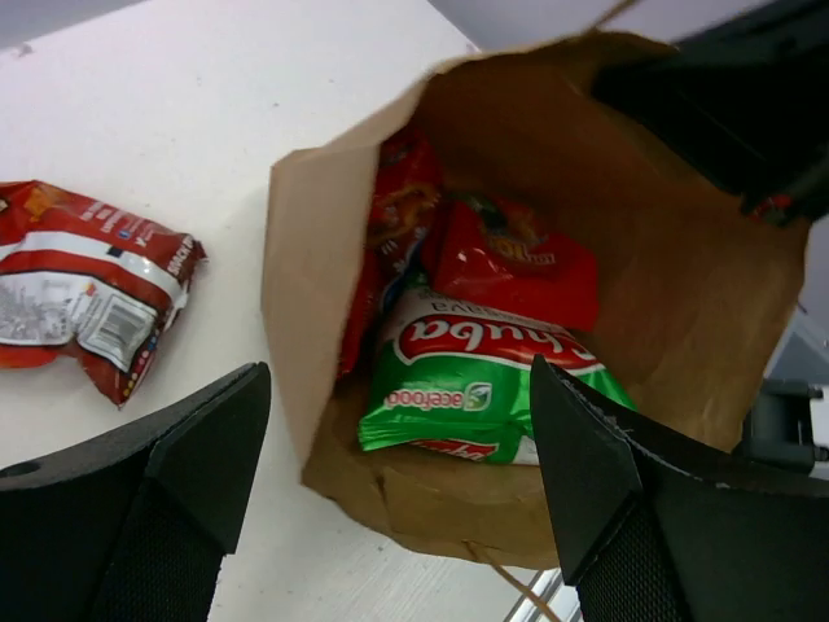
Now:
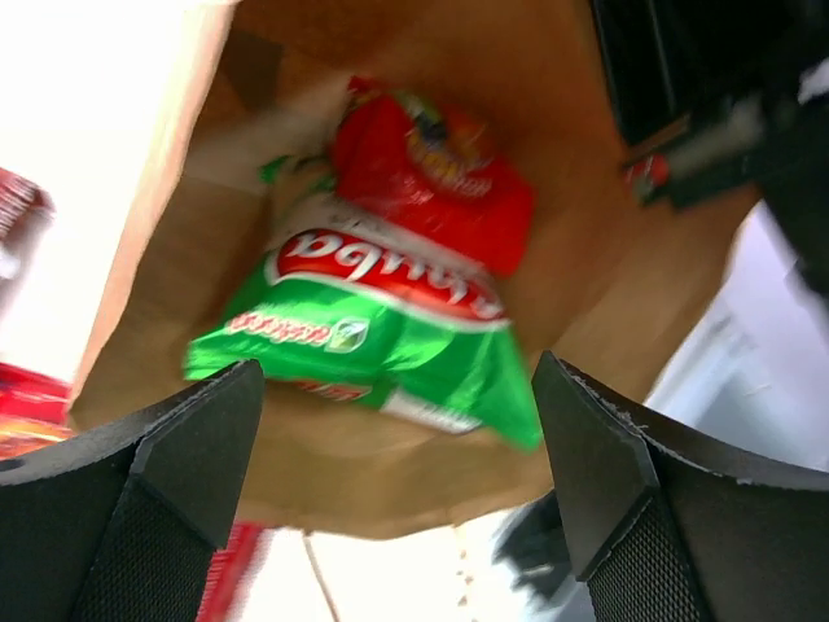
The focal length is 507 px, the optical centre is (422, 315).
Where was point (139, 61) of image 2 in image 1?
[249, 136]
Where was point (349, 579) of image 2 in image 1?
hidden
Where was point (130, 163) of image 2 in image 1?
[253, 213]
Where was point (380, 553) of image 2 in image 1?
hidden
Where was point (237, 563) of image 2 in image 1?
hidden
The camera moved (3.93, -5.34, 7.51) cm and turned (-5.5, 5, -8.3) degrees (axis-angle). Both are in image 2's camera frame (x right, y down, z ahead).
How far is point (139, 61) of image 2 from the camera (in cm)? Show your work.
Match in image 1: (249, 136)
Lens distortion: small
Without the rotation = (249, 136) rotated by (5.5, -5, 8.3) degrees = (223, 43)
Parallax in x = 223 - 139 = 84 px
Pixels from centre = 223 - 422 = -199 px
Depth = (focal length * move right - pixels from centre * move ahead) / parallax = (507 * 3.93 - (-199) * 7.51) / 84 = (1992.51 - (-1494.49)) / 84 = 3487 / 84 = 41.5 cm
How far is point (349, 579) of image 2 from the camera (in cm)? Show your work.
Match in image 1: hidden, so can't triangulate
Depth ~ 38.0 cm
